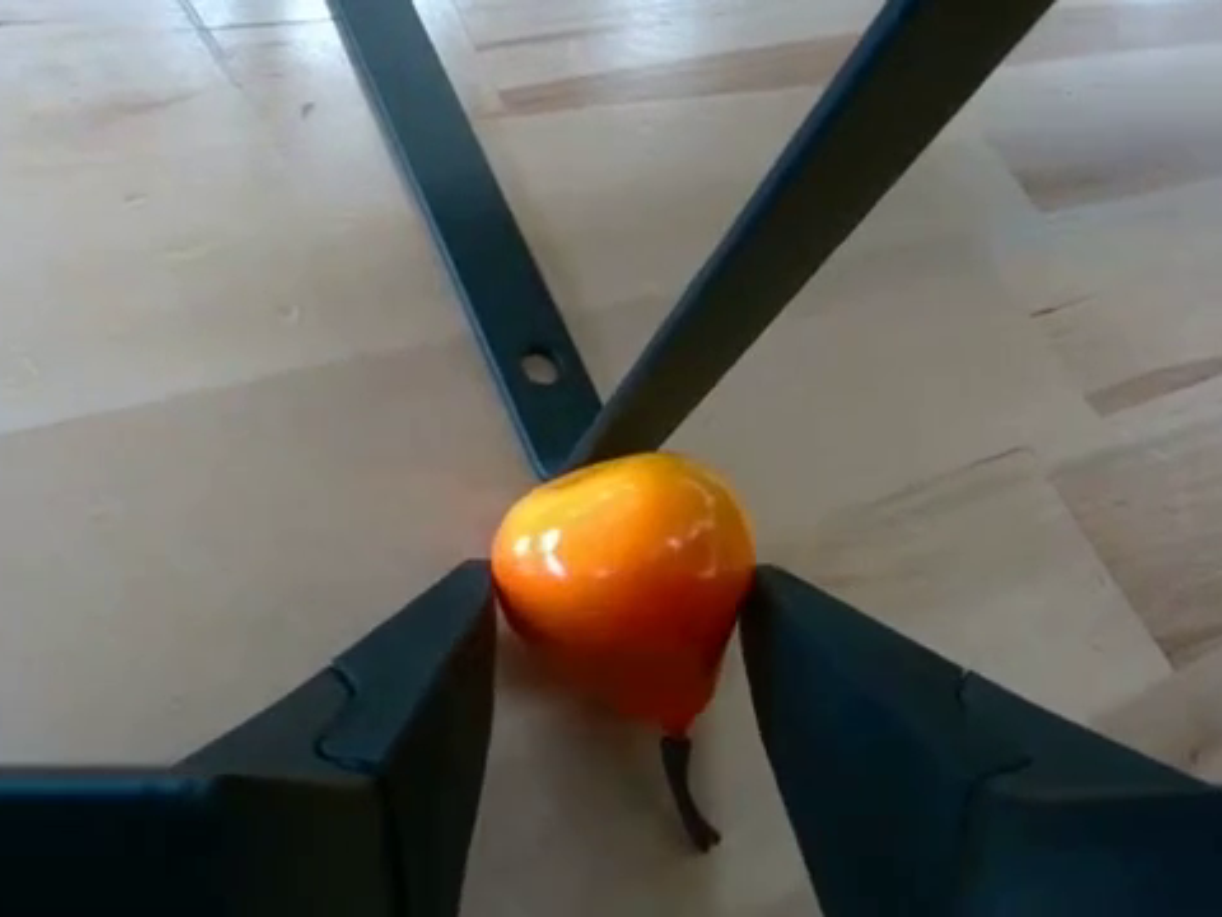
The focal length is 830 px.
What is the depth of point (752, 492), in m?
0.131
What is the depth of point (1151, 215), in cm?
19.1
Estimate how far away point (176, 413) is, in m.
0.113
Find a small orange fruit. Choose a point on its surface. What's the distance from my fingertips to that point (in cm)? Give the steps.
Where the fingertips would meet: pixel (613, 609), depth ≈ 11.0 cm
Small orange fruit: pixel (625, 574), depth ≈ 9.3 cm
Forward = object depth − fingertip depth = 9.3 − 11.0 = -1.7 cm
Right of the fingertips ≈ 0.0 cm
Down from the fingertips ≈ -0.7 cm
Total distance = √(forward² + right² + down²) = √((-1.7)² + 0.0² + (-0.7)²) = 1.8 cm
